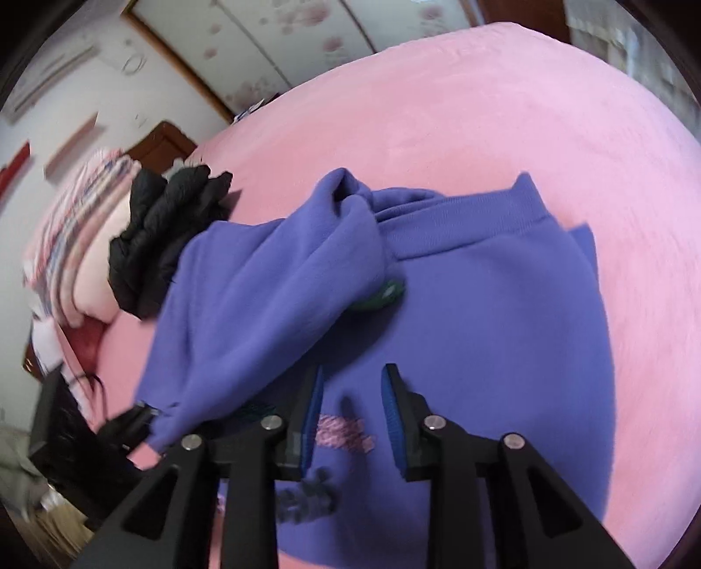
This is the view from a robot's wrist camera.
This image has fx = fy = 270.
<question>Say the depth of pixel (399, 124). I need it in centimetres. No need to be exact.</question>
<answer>32</answer>
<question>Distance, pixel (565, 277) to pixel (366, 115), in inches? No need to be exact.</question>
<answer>17</answer>
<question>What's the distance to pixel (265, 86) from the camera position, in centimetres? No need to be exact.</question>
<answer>150</answer>
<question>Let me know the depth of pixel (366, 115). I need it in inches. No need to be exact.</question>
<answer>15</answer>
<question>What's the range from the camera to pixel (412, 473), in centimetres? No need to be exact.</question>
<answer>7</answer>
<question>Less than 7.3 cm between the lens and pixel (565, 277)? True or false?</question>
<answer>false</answer>
